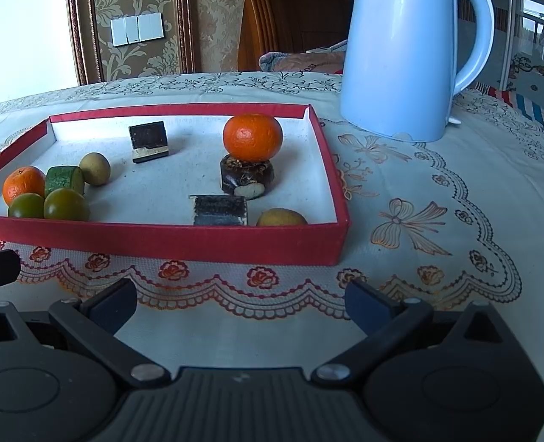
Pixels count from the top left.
> distance camera the spot at pixel (438,91)
Use meters. Leave out the unit.
0.320
> distance camera the spot at pixel (385,386)
Use meters. Leave out the unit.
0.053
> distance camera the spot at pixel (291,177)
Use meters. Leave out the unit.
0.262
